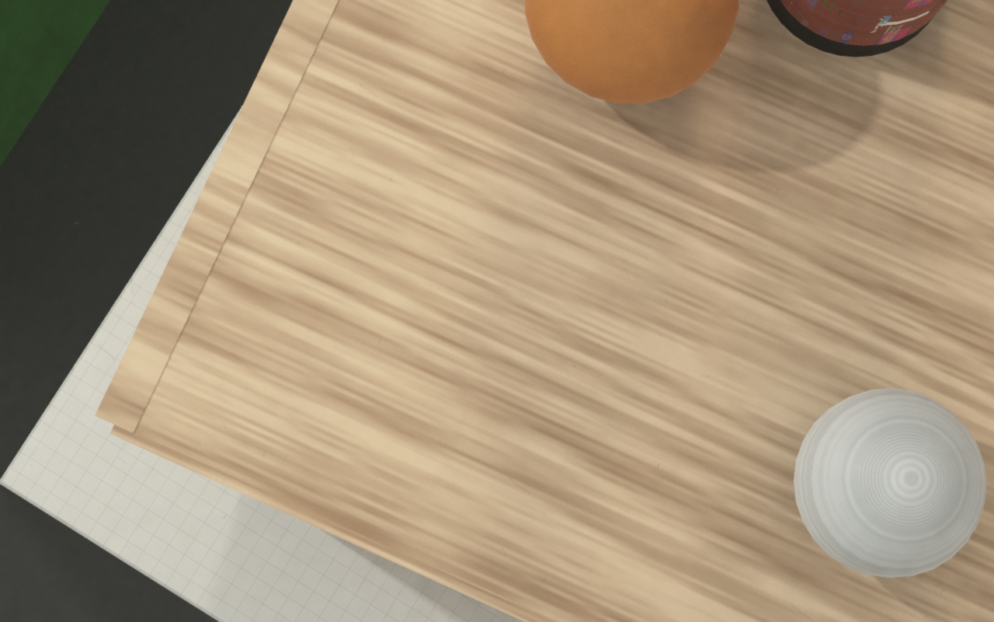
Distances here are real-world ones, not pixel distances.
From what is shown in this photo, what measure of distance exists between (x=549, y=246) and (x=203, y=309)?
0.124 metres

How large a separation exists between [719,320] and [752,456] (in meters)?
0.049

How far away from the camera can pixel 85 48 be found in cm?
172.8

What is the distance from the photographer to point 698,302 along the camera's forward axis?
25.48 inches

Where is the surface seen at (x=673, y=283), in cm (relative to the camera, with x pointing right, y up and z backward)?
(6.2, 1.0, -64.8)

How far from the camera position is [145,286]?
1057 mm

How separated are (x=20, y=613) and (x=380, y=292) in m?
1.117

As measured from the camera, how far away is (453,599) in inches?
40.73

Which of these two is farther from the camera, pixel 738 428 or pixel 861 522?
pixel 738 428

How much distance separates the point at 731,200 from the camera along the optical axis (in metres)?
0.652

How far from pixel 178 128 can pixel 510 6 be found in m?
1.101

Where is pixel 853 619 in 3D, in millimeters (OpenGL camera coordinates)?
(123, -106, -633)

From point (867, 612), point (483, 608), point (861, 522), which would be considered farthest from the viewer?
point (483, 608)

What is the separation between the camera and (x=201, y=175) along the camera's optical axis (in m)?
1.066

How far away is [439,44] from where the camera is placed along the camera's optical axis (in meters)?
0.659

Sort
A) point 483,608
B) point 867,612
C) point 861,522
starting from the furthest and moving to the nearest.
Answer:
point 483,608
point 867,612
point 861,522

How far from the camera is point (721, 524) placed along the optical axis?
637mm

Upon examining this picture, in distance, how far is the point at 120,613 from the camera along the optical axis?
1657 millimetres

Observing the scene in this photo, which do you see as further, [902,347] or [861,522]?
[902,347]

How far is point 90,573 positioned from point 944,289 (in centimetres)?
116.7

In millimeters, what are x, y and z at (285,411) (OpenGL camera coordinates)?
(-74, -35, -641)

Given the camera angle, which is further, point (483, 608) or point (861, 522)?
point (483, 608)

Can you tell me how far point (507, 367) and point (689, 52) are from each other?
12.6 cm
